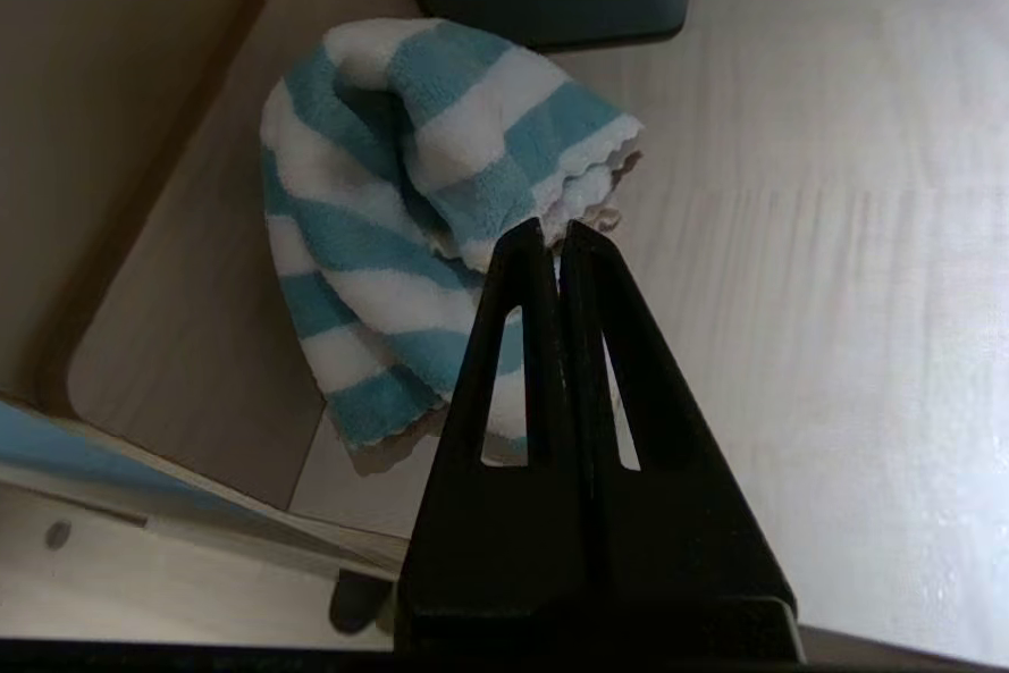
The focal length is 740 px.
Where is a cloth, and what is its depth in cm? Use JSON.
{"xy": [417, 186], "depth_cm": 32.9}
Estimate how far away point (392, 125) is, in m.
0.32
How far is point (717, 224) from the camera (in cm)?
37.7
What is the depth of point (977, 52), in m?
0.37
